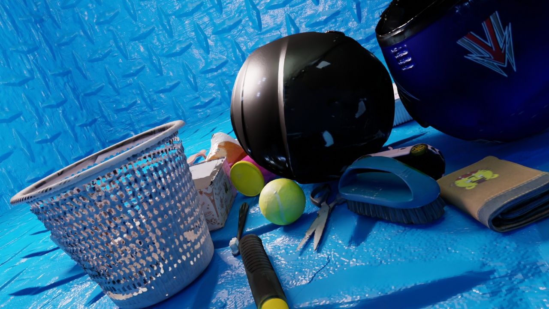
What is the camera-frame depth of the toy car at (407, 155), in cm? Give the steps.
Opposite edges: (365, 155), (441, 177)
Actual span across the view ~ 10.4 cm
Apparent span = sqrt((441 - 365)**2 + (177 - 155)**2) = 79 px
Focal length ~ 390 px
Depth = focal length * actual span / apparent span = 390 * 10.4 / 79 = 51.3 cm
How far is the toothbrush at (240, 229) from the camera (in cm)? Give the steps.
Opposite edges: (244, 202), (233, 255)
Actual span across the view ~ 8.5 cm
Apparent span = sqrt((244 - 233)**2 + (255 - 202)**2) = 54 px
Depth = focal length * actual span / apparent span = 390 * 8.5 / 54 = 61.4 cm
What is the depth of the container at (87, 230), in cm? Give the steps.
Opposite edges: (40, 220), (135, 220)
Actual span across the view ~ 19.1 cm
Apparent span = 135 - 40 = 95 px
Depth = focal length * actual span / apparent span = 390 * 19.1 / 95 = 78.4 cm
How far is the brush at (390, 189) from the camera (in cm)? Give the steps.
Opposite edges: (338, 182), (443, 205)
Actual span across the view ~ 12.6 cm
Apparent span = sqrt((443 - 338)**2 + (205 - 182)**2) = 107 px
Depth = focal length * actual span / apparent span = 390 * 12.6 / 107 = 45.9 cm
